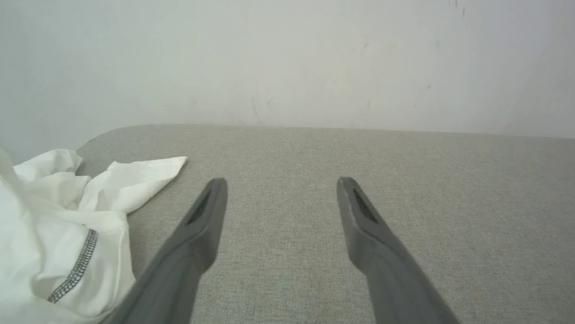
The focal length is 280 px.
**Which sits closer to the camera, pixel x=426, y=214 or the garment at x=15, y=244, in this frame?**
Weighing pixel x=426, y=214 against the garment at x=15, y=244 for camera distance, the nearer is the garment at x=15, y=244.

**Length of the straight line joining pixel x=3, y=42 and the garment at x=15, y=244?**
Pixel x=3, y=42 and the garment at x=15, y=244 sit about 25.1 inches from each other.

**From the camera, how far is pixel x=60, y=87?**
The scene depth at pixel x=60, y=87 is 25.3 inches.

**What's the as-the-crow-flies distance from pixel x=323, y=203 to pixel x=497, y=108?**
The distance from pixel x=323, y=203 to pixel x=497, y=108 is 22.5 inches.

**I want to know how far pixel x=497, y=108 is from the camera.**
The camera's distance to pixel x=497, y=108 comes out to 24.8 inches.

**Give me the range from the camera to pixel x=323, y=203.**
Seen from the camera, pixel x=323, y=203 lies at a depth of 12.7 inches.

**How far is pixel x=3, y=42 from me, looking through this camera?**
The distance from the camera to pixel x=3, y=42 is 22.8 inches.

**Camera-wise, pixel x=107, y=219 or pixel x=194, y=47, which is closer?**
The nearer to the camera, of pixel x=107, y=219 and pixel x=194, y=47, is pixel x=107, y=219.

